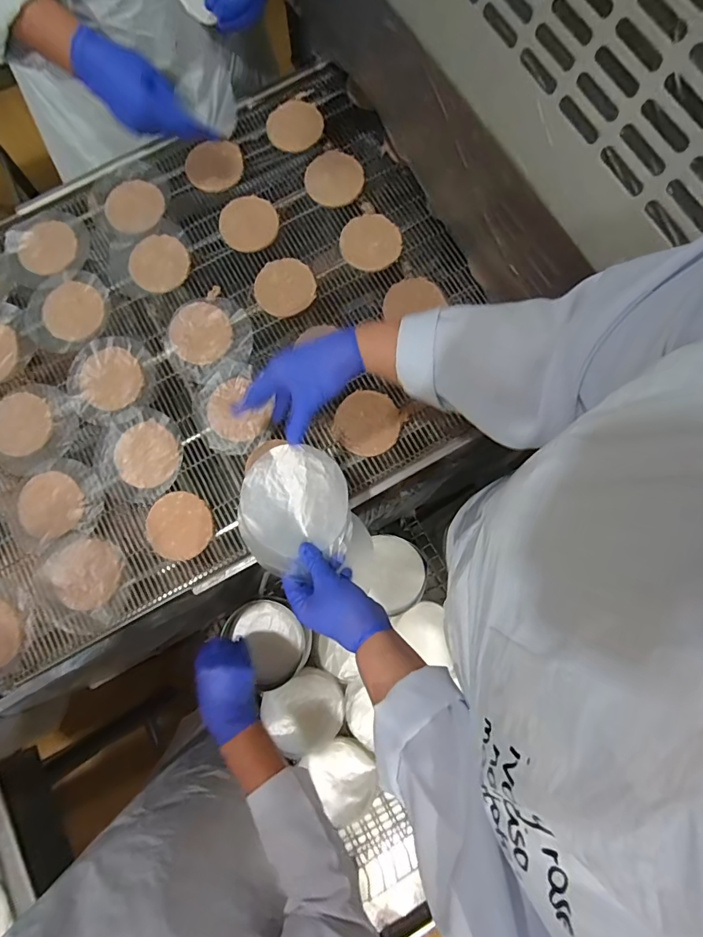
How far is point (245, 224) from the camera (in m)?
0.628
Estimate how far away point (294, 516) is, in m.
0.481
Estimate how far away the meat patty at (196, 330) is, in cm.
61.8
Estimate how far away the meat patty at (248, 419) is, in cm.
59.1
